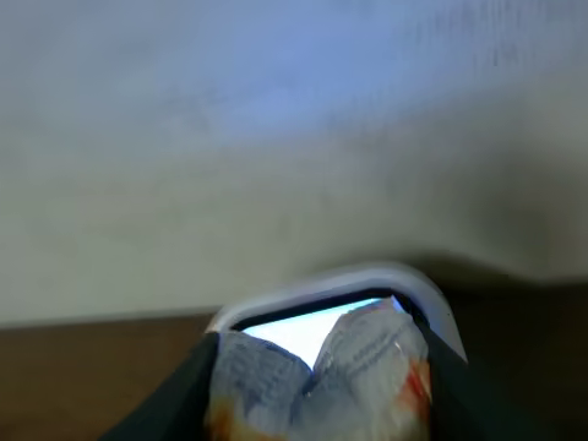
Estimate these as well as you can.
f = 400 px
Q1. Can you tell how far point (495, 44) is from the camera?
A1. ~12 centimeters.

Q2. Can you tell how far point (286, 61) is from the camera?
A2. ~13 centimeters.

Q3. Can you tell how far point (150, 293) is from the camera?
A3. ~26 centimeters.

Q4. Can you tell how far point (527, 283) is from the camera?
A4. ~20 centimeters.

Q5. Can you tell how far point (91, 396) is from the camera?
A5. ~25 centimeters.

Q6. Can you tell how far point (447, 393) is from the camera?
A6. ~7 centimeters.

